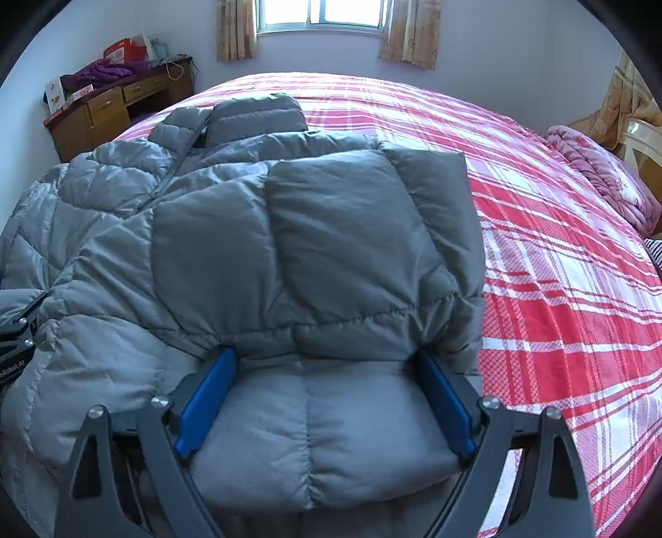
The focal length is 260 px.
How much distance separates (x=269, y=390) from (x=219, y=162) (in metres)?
0.17

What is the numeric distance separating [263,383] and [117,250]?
0.330ft

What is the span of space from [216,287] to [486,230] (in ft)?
0.64

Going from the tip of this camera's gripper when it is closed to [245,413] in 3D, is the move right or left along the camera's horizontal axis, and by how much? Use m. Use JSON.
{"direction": "left", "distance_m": 0.030}

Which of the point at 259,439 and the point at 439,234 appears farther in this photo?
the point at 439,234

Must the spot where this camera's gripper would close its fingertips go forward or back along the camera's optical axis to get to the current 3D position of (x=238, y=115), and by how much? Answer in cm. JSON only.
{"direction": "forward", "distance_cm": 7.6}

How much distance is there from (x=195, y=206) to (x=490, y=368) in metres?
0.17

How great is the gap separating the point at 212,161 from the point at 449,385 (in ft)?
0.71

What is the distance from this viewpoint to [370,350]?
98 mm

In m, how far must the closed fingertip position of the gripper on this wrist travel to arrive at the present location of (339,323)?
0.04

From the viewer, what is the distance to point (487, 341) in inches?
4.44

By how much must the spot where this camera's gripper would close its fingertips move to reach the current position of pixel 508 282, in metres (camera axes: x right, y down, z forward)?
(0.123, -0.037, 0.010)

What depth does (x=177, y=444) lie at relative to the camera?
53 mm

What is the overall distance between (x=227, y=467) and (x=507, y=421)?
0.296ft

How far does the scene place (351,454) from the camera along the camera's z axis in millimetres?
70

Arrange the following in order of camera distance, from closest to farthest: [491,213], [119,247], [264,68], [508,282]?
[119,247], [508,282], [491,213], [264,68]

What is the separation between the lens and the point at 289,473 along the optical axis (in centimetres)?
6.5

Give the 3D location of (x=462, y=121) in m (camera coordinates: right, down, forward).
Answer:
(0.314, -0.365, 0.428)

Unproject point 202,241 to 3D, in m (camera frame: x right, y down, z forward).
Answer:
(-0.054, -0.018, 0.102)

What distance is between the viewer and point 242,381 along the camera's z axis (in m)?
0.10

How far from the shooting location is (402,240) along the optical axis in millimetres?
101

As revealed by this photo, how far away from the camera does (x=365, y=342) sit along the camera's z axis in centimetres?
9.7

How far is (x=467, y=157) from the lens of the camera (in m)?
0.27

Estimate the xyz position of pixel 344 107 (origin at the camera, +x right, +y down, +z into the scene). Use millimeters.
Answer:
(36, -302, 364)

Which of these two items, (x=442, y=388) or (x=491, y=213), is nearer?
(x=442, y=388)

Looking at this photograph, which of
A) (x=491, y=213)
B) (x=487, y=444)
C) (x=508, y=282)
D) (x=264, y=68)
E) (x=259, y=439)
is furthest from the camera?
(x=264, y=68)

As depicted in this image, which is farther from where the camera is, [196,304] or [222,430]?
[196,304]
